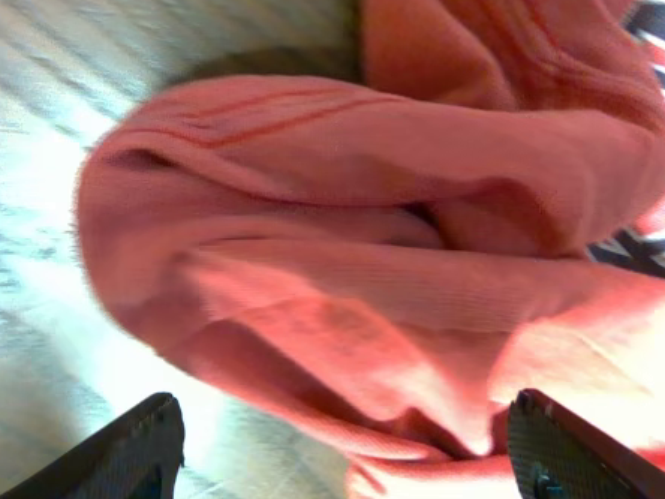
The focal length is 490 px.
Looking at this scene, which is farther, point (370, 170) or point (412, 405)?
point (412, 405)

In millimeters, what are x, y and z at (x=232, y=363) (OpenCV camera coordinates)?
(-21, 24, 102)

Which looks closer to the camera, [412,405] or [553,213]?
[553,213]

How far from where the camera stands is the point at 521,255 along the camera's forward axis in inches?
4.07

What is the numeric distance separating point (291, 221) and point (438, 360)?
4.4cm

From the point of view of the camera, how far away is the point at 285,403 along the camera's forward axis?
10.9 cm

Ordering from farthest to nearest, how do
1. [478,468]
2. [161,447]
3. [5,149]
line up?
[478,468], [5,149], [161,447]

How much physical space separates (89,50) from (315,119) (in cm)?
5.4

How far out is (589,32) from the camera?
0.104 meters

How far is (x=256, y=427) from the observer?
0.150 meters

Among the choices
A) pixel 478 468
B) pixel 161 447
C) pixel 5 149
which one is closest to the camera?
pixel 161 447

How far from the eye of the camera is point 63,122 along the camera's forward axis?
0.357ft

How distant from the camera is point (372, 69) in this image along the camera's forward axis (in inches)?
4.37

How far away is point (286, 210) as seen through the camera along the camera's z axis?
9.4 centimetres

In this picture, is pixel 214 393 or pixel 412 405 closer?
pixel 412 405

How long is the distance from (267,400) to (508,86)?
0.289 ft

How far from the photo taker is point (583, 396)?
0.139m

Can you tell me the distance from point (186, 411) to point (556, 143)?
121 mm

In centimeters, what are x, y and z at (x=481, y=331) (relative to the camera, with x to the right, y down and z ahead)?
(3.2, 1.7, 10.3)

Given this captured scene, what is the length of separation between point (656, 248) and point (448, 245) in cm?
8.6

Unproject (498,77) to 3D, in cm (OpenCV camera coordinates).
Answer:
(3.6, -3.8, 10.5)

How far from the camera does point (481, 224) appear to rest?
101mm
